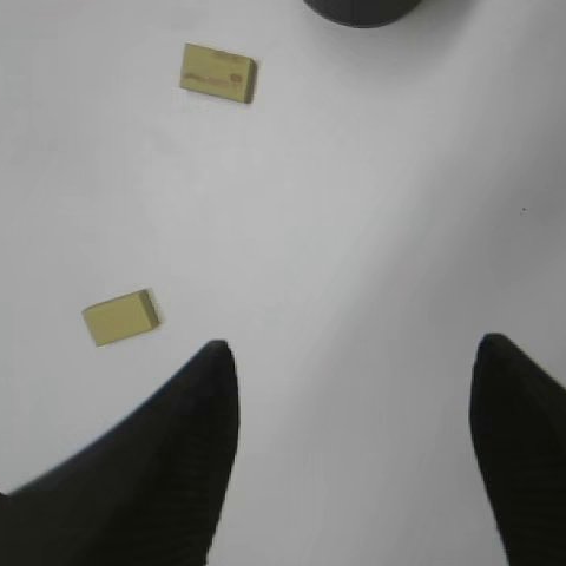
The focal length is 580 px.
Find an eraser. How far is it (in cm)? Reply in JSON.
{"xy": [117, 318], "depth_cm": 30.9}
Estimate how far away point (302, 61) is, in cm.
29.1
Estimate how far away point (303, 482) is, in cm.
34.2
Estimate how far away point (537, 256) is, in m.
0.314
